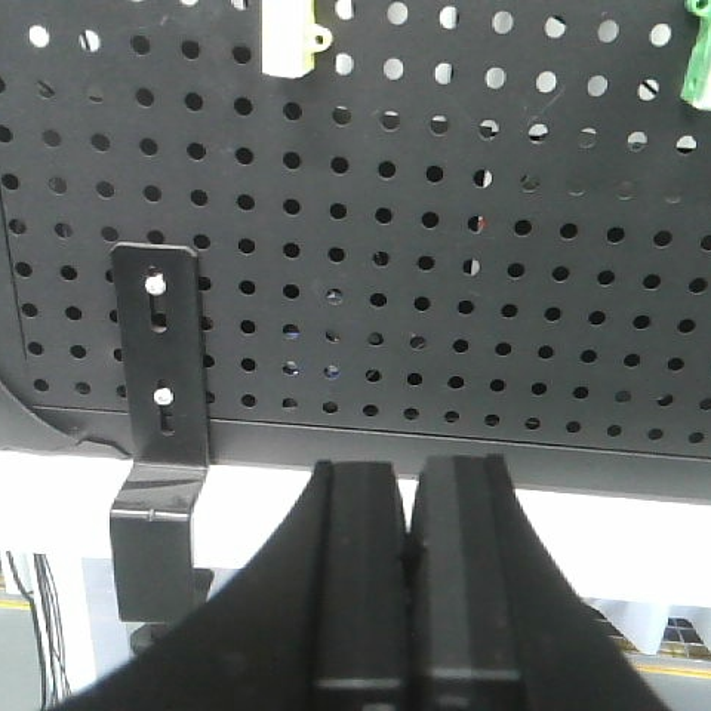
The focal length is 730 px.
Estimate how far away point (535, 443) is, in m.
0.29
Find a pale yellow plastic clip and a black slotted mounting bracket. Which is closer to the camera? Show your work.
Pale yellow plastic clip: pixel (291, 39), depth ≈ 21.1 cm
Black slotted mounting bracket: pixel (159, 428), depth ≈ 28.2 cm
Comparison: 21.1 < 28.2
Answer: pale yellow plastic clip
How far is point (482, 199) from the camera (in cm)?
24.5
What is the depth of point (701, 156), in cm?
23.8
